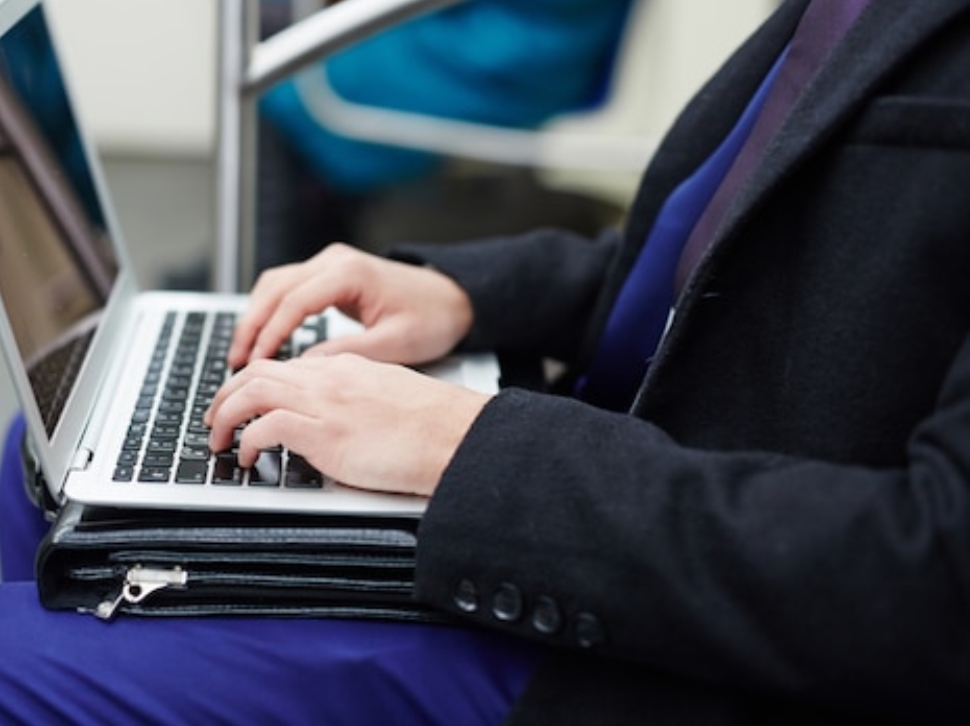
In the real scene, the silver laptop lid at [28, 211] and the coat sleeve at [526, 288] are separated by 0.3 metres, point to point.
